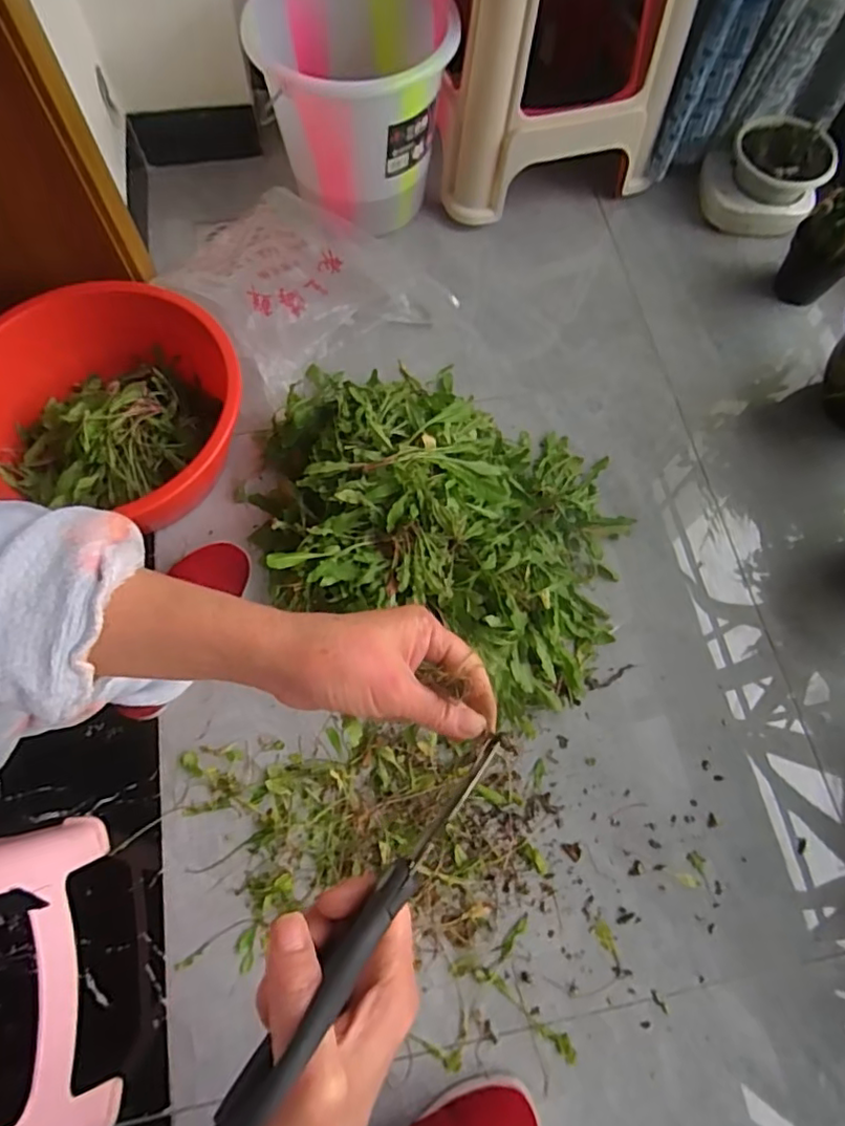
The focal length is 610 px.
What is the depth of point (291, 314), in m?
0.880
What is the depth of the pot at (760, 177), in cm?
103.1
